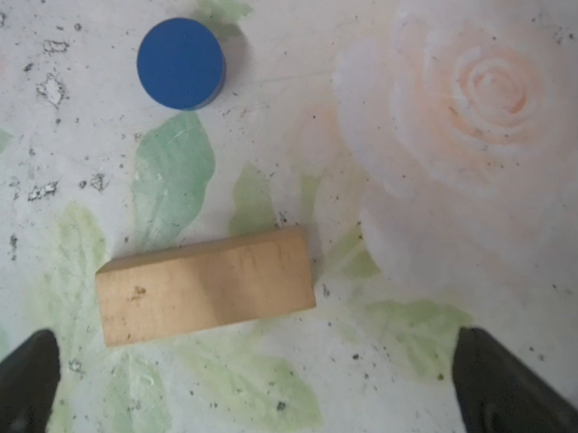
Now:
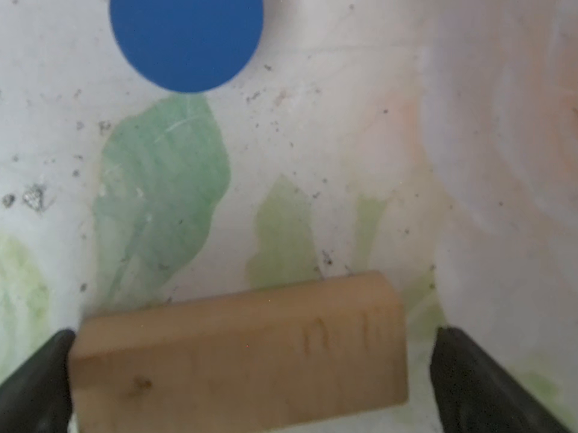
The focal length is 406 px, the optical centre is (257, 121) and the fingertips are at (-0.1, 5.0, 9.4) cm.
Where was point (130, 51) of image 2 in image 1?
[150, 90]
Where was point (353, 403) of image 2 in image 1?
[277, 307]
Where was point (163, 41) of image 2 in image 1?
[167, 80]
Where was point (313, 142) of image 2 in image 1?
[267, 139]
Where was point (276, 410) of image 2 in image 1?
[225, 310]
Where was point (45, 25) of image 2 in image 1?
[104, 79]
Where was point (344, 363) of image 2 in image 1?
[267, 278]
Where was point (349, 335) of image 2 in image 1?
[269, 258]
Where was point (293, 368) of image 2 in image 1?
[234, 280]
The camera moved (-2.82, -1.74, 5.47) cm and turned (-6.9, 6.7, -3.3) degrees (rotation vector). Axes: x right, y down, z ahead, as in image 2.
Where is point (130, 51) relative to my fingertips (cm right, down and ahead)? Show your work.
Match in image 1: (150, 90)
Lens distortion: small
With the camera's turn undone = (150, 90) rotated by (6.9, -6.7, 3.3) degrees = (98, 30)
Parallax in x = 98 − 130 = -32 px
Pixels from centre = 98 − 257 = -159 px
Depth = (focal length × move right − pixels from centre × move ahead) ÷ parallax = (406 × (-2.82) − (-159) × 5.47) ÷ (-32) = (-1144.92 − (-869.73)) ÷ (-32) = -275.19 ÷ (-32) = 8.6 cm
Right of the camera = (x − centre x) × depth ÷ focal length = (130 − 257) × 8.6 ÷ 406 = -2.7 cm
Down from the camera = (y − centre y) × depth ÷ focal length = (51 − 121) × 8.6 ÷ 406 = -1.5 cm
Offset = (right, down, depth) − fingertips = (-2.7, -1.5, 8.6) − (-0.1, 5.0, 9.4) = (-2.6, -6.5, -0.8) cm
Would the fingertips close on that exact spot? no
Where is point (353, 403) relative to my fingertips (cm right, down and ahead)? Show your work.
Match in image 1: (277, 307)
Lens distortion: small
With the camera's turn undone = (277, 307) rotated by (6.9, -6.7, 3.3) degrees = (221, 250)
Parallax in y = 250 − 403 = -153 px
Pixels from centre = 250 − 121 = 129 px
Depth = (focal length × move down − pixels from centre × move ahead) ÷ parallax = (406 × (-1.74) − 129 × 5.47) ÷ (-153) = (-706.44 − 705.63) ÷ (-153) = -1412.07 ÷ (-153) = 9.2 cm
Right of the camera ≈ 2.2 cm
Down from the camera ≈ 6.0 cm
Offset = (right, down, depth) − fingertips = (2.2, 6.0, 9.2) − (-0.1, 5.0, 9.4) = (2.3, 1.0, -0.2) cm
Would the fingertips close on that exact spot? maybe
